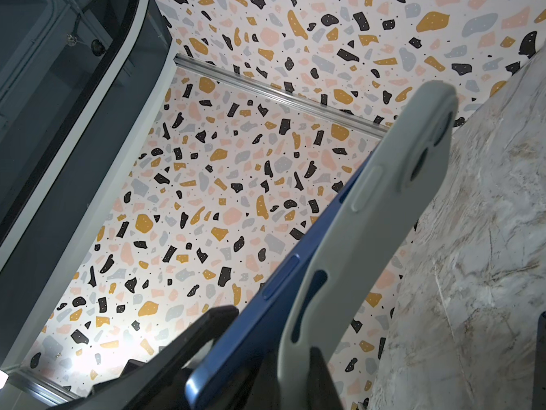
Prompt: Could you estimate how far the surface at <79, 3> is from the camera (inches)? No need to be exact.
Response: Approx. 84 inches

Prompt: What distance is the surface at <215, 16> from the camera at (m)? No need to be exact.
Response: Approx. 0.79 metres

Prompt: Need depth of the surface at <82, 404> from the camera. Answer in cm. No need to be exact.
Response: Approx. 11 centimetres

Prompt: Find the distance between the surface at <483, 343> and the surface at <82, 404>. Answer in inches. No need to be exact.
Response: Approx. 17 inches

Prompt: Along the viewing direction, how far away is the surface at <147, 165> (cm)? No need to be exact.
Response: Approx. 98 centimetres

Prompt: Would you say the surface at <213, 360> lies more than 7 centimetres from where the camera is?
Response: Yes

